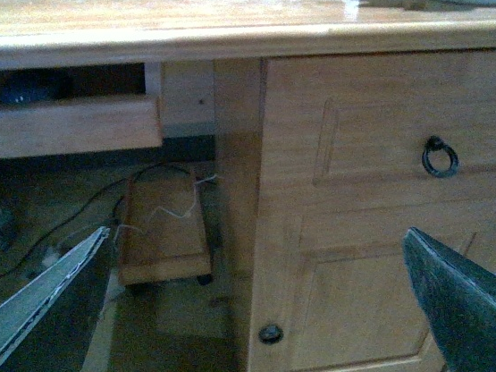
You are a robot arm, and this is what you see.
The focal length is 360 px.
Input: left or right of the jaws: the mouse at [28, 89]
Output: left
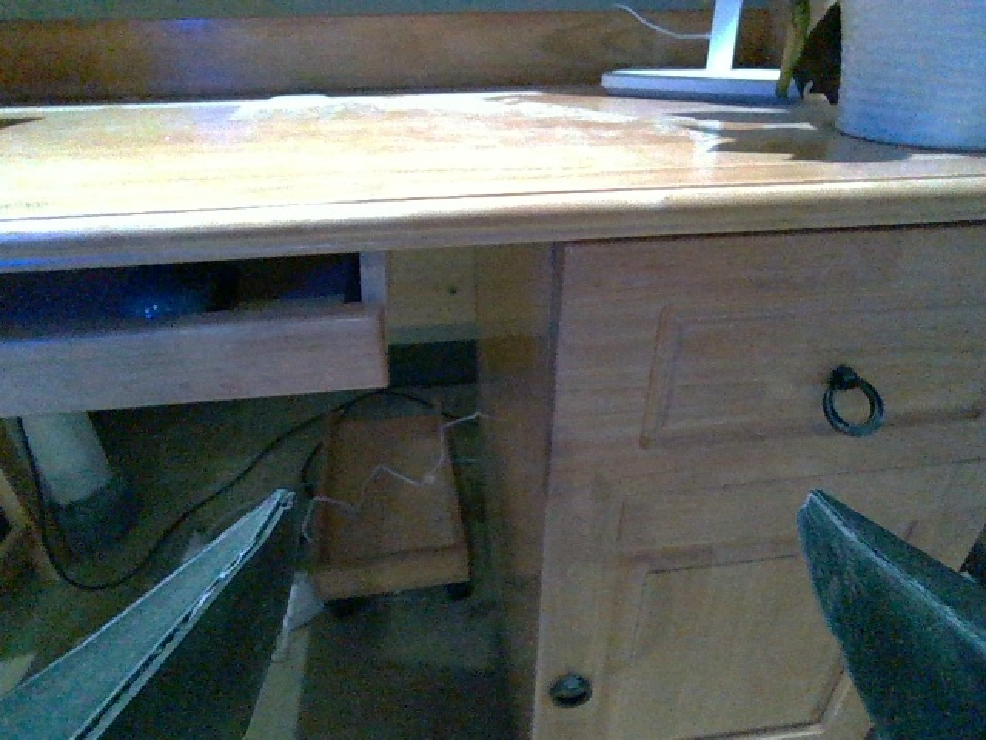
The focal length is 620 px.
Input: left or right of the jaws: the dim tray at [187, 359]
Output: left
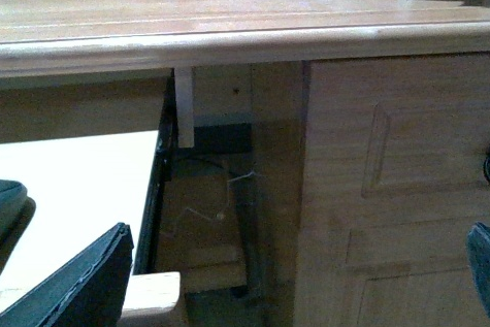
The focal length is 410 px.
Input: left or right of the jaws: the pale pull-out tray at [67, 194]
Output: left
